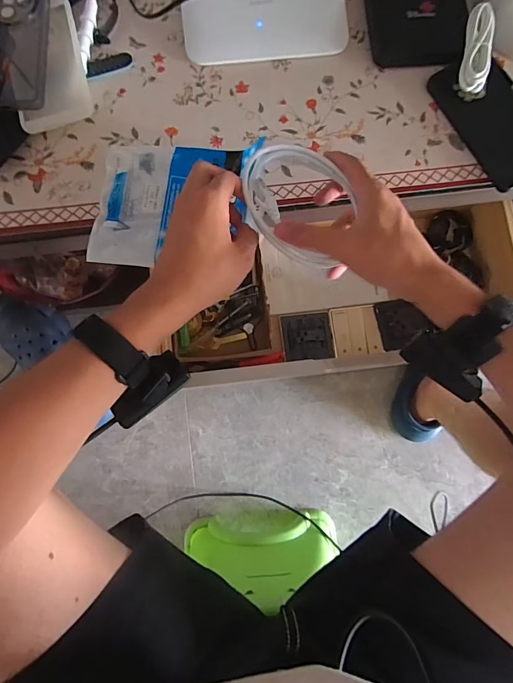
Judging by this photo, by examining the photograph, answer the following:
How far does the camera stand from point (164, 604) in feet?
1.208

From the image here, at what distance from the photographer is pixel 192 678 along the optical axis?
13.85 inches

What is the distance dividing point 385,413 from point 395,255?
0.601 meters

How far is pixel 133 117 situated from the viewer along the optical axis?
442mm

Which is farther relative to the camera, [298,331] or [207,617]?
[298,331]

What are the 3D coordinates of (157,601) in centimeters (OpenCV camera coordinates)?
(-9.3, 24.5, 36.5)

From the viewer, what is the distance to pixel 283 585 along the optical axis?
22.58 inches

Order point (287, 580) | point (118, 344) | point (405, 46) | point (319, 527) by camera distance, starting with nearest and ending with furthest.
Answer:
point (118, 344) < point (405, 46) < point (287, 580) < point (319, 527)

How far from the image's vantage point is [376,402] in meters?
0.833

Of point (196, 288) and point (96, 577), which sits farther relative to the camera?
point (96, 577)

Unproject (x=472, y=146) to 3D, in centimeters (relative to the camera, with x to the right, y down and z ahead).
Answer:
(25.9, -23.5, 45.4)

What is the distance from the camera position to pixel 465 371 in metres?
0.330

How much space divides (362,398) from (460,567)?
0.477 m

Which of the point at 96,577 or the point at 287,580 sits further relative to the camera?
the point at 287,580

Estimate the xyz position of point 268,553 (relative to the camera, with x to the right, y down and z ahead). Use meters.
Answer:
(0.020, 0.356, 0.653)

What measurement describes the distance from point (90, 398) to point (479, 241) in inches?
26.22

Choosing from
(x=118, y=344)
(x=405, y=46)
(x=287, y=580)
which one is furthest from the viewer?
(x=287, y=580)

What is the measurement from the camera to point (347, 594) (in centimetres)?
44.4

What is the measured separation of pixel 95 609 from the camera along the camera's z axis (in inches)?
13.06

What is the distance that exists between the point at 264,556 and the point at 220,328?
388 mm

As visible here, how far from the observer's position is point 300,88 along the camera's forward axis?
45.4 cm

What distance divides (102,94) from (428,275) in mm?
428

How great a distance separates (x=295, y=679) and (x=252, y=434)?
534mm
